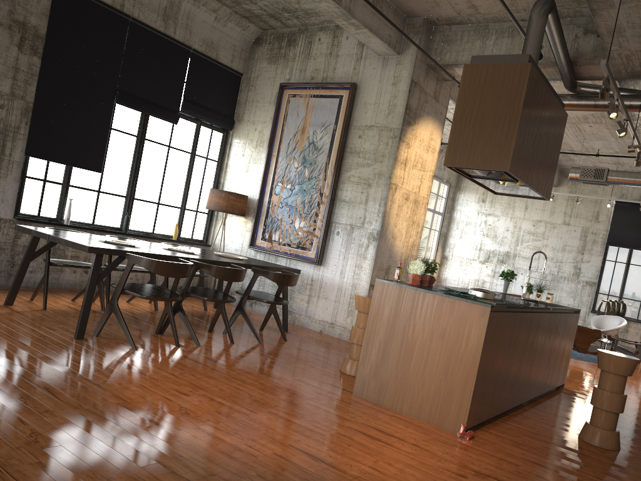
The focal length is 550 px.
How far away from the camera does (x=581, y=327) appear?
39.8 feet

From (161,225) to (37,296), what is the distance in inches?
112

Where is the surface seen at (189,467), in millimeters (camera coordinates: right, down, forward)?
(-815, 1299, 3449)

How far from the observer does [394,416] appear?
5.40m

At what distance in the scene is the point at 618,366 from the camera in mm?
5703

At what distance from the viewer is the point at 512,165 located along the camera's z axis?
524 centimetres

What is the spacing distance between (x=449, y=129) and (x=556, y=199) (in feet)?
16.2

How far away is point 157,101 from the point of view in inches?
372

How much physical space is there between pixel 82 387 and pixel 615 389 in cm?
515

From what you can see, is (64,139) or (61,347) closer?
(61,347)

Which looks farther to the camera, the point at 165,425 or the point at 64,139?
the point at 64,139

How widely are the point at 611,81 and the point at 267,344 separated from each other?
5188mm

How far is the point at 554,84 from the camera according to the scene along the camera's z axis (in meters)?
10.5

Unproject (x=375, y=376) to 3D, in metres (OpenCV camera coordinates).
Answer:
(0.57, 1.22, 5.73)

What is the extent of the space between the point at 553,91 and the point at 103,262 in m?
7.13

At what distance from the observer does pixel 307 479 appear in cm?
362

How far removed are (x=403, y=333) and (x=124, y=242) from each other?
381cm

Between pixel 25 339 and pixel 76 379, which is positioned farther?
pixel 25 339

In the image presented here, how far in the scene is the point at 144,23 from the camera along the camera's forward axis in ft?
29.4

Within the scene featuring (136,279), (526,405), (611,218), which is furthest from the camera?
(611,218)

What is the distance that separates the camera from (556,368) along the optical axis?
26.2 ft

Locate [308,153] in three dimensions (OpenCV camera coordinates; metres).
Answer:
(-0.20, -1.85, 9.74)

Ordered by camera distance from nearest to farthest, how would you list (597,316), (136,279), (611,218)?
1. (136,279)
2. (597,316)
3. (611,218)
